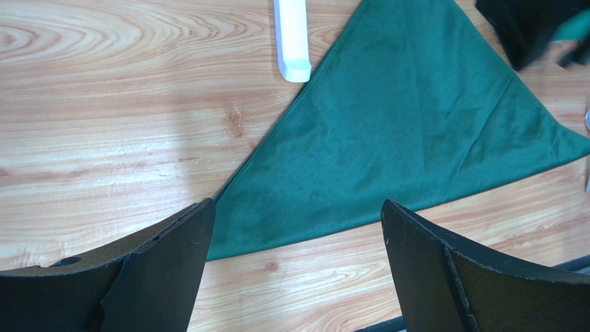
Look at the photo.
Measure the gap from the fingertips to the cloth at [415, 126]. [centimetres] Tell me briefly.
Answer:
My estimate: 29.7 centimeters.
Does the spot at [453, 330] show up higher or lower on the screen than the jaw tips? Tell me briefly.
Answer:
In the photo, the spot at [453, 330] appears lower than the jaw tips.
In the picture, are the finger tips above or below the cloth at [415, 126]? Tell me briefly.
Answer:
The finger tips appear below the cloth at [415, 126] in the picture.
